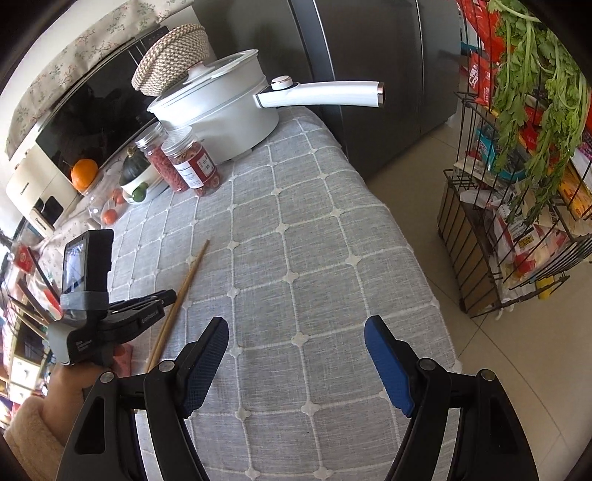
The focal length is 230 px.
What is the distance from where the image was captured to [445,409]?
0.048 metres

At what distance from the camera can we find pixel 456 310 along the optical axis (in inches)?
17.21

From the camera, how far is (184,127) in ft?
0.943

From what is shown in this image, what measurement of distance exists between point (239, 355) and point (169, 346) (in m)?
0.107

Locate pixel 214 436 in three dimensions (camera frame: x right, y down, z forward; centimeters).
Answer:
(-8.9, 18.8, 17.8)

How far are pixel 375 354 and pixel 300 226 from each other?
0.200 meters

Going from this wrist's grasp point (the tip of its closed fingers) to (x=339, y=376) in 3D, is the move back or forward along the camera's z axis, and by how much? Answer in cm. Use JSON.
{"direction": "forward", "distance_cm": 5.5}

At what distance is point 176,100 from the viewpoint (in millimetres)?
250

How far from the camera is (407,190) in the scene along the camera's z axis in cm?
62.0

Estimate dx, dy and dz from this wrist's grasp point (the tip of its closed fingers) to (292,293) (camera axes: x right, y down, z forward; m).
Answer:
(-0.006, -0.001, 0.110)

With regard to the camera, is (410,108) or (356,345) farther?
(410,108)

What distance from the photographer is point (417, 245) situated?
0.536m

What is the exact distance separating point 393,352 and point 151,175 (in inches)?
18.94

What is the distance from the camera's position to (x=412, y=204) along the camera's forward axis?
59.3cm

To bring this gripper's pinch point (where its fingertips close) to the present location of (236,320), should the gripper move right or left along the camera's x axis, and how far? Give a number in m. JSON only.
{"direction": "left", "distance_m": 0.069}

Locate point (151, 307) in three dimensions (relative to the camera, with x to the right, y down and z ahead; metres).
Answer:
(-0.135, 0.044, 0.177)

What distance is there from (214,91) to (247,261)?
26.6 cm

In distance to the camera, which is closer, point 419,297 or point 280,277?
point 419,297

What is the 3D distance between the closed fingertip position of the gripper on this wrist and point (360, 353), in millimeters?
95

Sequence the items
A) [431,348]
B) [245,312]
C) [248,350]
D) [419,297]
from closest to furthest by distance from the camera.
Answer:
1. [431,348]
2. [419,297]
3. [248,350]
4. [245,312]

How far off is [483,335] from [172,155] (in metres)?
0.736

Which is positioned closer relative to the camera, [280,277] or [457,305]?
[280,277]

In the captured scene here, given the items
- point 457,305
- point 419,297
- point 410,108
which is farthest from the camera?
point 410,108

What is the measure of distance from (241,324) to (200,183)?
0.795 feet

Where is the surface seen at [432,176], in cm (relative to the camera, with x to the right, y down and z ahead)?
(44.7, -27.7, 62.5)

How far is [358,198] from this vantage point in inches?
10.79

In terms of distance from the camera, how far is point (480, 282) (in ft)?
1.032
